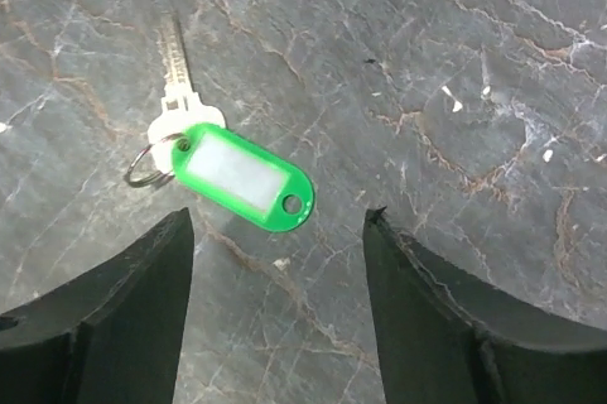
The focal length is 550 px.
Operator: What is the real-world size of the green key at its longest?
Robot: Roughly 49 millimetres
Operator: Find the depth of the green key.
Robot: Roughly 173 millimetres
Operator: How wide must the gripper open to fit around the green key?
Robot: Roughly 22 millimetres
